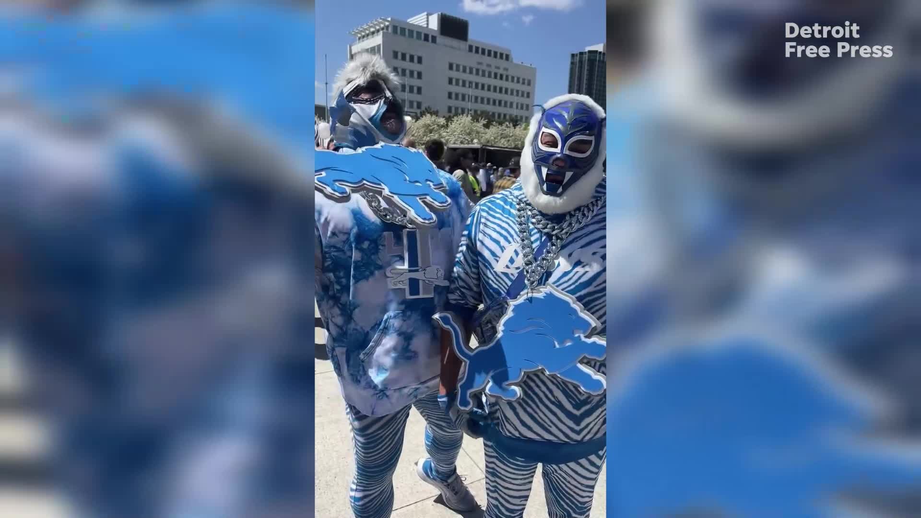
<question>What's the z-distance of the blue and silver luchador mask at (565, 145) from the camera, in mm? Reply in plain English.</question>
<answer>The distance between the lens and the blue and silver luchador mask at (565, 145) is 1363 millimeters.</answer>
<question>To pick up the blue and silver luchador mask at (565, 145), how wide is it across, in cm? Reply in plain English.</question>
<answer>In reality, the blue and silver luchador mask at (565, 145) is 15 centimeters wide.</answer>
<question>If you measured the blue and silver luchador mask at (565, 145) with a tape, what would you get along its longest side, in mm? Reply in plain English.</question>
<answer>End to end, the blue and silver luchador mask at (565, 145) spans about 224 millimeters.</answer>
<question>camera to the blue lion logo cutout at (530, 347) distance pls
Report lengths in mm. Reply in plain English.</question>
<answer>The blue lion logo cutout at (530, 347) lies at roughly 1333 millimeters from the camera.</answer>
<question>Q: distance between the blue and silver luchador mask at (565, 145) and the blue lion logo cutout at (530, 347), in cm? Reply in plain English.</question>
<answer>A string stretched from the blue and silver luchador mask at (565, 145) to the blue lion logo cutout at (530, 347) would measure 46 centimeters.</answer>
